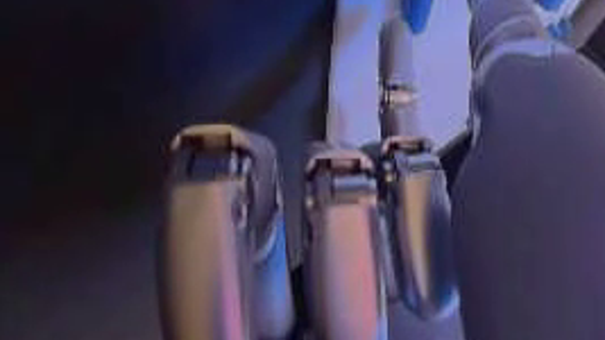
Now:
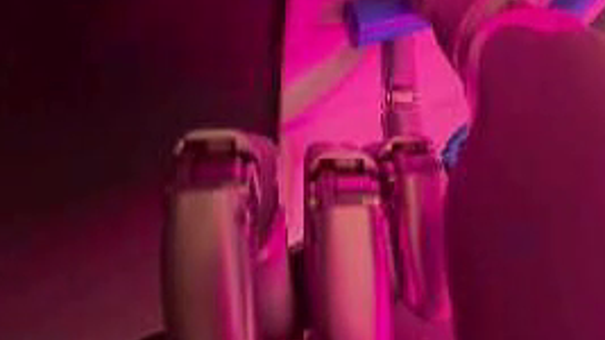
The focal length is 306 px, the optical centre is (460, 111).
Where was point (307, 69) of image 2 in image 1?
[359, 37]
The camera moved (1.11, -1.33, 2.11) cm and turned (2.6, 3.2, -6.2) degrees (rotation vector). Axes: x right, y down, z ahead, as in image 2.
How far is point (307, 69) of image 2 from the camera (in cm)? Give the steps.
In image 1: (359, 37)
Lens distortion: too large to triangulate
Estimated depth ~ 11.9 cm
